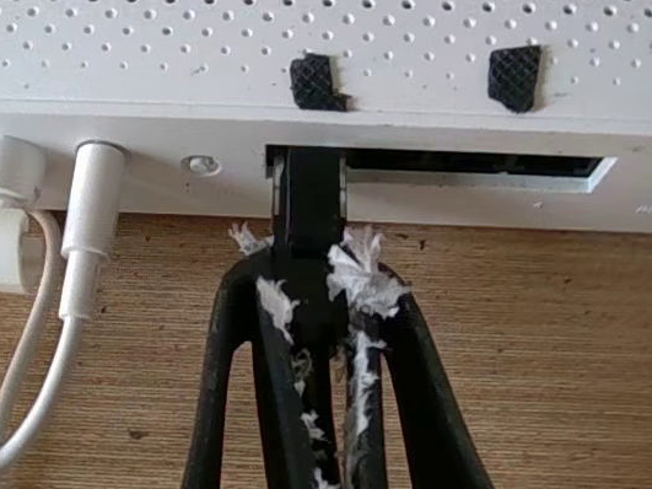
The spot at pixel 294,280 is how far from the camera? Tell me briefly.
The camera is 11.3 centimeters from the spot at pixel 294,280.
How far does the router at 388,9 sit from the spot at pixel 333,31? Tell me briefly.
Somewhere around 1.0 centimeters.
Work out how far the router at 388,9 is from the camera's viewpoint. Tell me briefly.
13.4 centimeters.
Of the spot at pixel 430,248 and the spot at pixel 442,32, which is a longer way from the camera? Tell me briefly.
The spot at pixel 430,248 is farther.
Find the distance between the spot at pixel 188,59 and the camera. Tell me briefly.
12.9 centimeters from the camera.
